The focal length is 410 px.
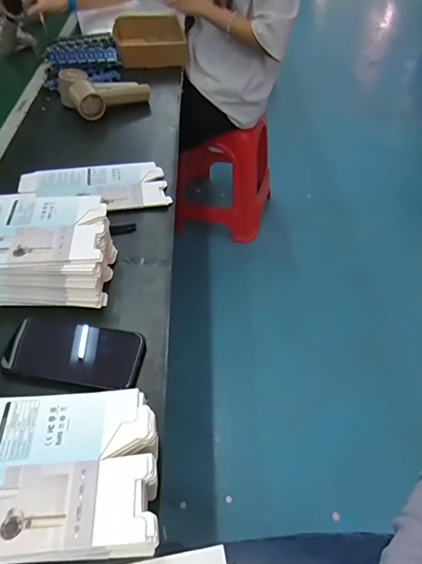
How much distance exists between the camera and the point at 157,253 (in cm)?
57.2

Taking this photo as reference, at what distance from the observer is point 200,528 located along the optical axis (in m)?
1.005

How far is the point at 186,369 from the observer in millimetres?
1214

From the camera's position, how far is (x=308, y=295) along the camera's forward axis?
6.679ft

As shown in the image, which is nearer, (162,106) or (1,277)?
(1,277)

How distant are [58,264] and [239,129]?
105.5 cm

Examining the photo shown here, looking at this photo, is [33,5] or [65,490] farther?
[33,5]

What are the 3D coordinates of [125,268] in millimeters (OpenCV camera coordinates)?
(-116, -18, 555)

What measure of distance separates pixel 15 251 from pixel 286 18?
3.132ft

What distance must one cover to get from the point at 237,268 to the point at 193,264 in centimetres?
23.5

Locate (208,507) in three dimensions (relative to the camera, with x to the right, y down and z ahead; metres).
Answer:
(-0.006, 0.565, 1.024)

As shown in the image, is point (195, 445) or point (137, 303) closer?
point (137, 303)

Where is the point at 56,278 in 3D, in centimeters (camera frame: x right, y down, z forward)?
(-18.1, -0.4, 47.8)

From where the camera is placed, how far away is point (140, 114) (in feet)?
2.851

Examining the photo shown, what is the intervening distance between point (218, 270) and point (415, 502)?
1.379 metres

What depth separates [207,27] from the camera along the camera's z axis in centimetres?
124.6

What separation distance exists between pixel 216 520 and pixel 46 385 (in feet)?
2.547

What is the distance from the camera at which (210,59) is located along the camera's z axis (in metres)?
1.234

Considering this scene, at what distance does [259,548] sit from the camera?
49.1 centimetres

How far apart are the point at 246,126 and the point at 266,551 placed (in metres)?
1.202

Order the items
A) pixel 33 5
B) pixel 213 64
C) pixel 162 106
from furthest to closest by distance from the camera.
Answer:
pixel 213 64 > pixel 33 5 > pixel 162 106

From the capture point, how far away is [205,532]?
1002 millimetres

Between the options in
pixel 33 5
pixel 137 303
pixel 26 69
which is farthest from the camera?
pixel 26 69
